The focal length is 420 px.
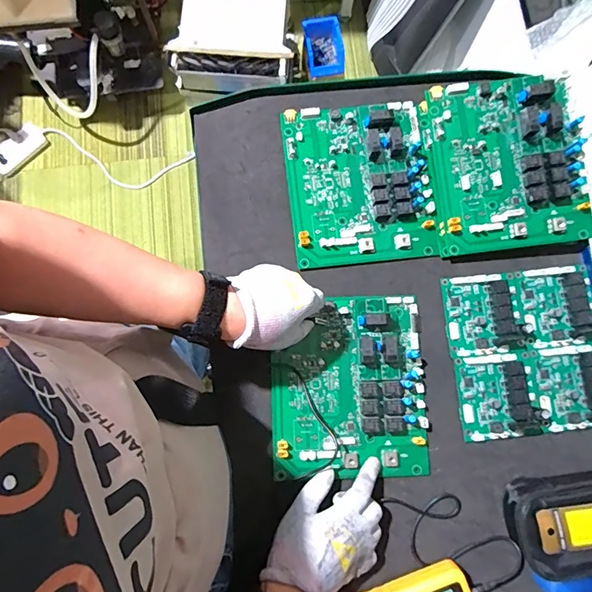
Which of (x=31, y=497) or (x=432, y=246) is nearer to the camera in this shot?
(x=31, y=497)

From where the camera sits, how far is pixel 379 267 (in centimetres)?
49.8

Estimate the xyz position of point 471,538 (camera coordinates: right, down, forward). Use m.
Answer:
(0.191, 0.264, 0.455)

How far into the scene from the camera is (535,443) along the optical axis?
474 mm

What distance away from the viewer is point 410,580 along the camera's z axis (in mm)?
433

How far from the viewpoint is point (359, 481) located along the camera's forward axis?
0.433 metres

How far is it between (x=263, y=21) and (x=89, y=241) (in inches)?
39.63

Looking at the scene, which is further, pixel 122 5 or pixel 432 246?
pixel 122 5

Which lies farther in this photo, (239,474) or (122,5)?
(122,5)

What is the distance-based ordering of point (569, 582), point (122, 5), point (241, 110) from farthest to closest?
point (122, 5), point (241, 110), point (569, 582)

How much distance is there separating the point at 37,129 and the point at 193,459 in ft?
4.788

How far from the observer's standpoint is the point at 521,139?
493mm

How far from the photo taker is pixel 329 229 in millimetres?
504

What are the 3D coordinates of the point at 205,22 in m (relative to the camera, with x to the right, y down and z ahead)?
(-0.234, -0.708, 1.082)

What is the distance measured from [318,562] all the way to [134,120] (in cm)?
148.7

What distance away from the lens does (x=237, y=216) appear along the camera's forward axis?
511 mm

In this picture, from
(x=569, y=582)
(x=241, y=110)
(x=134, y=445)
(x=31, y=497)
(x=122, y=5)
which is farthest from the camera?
(x=122, y=5)

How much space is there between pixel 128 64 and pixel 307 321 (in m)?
1.281

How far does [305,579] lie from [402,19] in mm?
1484

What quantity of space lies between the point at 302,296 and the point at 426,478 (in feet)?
0.834

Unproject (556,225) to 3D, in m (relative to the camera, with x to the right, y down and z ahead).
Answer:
(0.303, -0.081, 0.485)

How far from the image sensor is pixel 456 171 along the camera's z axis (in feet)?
1.625

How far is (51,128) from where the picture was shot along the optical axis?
54.90 inches
